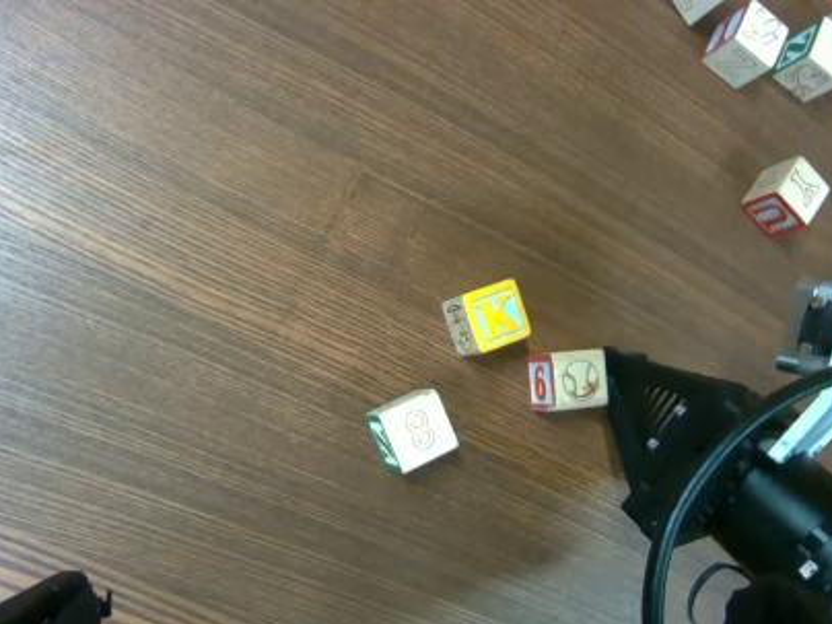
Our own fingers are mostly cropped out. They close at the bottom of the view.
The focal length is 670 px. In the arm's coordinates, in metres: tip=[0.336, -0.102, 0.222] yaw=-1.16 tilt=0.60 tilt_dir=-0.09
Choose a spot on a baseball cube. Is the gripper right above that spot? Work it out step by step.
Baseball cube: pixel (785, 196)
Spot straight below the gripper: (269, 471)
Error right in the picture: about 0.282 m
Error up in the picture: about 0.153 m
Picture right, in the arm's axes = (cos(yaw), sin(yaw)) = (cos(-1.16), sin(-1.16)) = (0.399, -0.917)
Picture up, in the arm's axes = (-sin(yaw), cos(yaw)) = (0.917, 0.399)
Move = error right * picture right + error up * picture up = 0.282 * (0.399, -0.917) + 0.153 * (0.917, 0.399) = (0.253, -0.198) m
Goal = tip + move = (0.336, -0.102) + (0.253, -0.198) = (0.589, -0.300) m
Length of the move = sqrt(0.253^2 + (-0.198)^2) = 0.321 m
Lined up (within 0.02 m)? 0.321 >= 0.02, so no
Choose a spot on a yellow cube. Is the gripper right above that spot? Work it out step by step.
Yellow cube: pixel (489, 322)
Spot straight below the gripper: (269, 471)
Error right in the picture: about 0.099 m
Error up in the picture: about 0.072 m
Picture right, in the arm's axes = (cos(yaw), sin(yaw)) = (cos(-1.16), sin(-1.16)) = (0.399, -0.917)
Picture up, in the arm's axes = (-sin(yaw), cos(yaw)) = (0.917, 0.399)
Move = error right * picture right + error up * picture up = 0.099 * (0.399, -0.917) + 0.072 * (0.917, 0.399) = (0.106, -0.062) m
Goal = tip + move = (0.336, -0.102) + (0.106, -0.062) = (0.442, -0.164) m
Length of the move = sqrt(0.106^2 + (-0.062)^2) = 0.123 m
Lined up (within 0.02 m)? 0.123 >= 0.02, so no
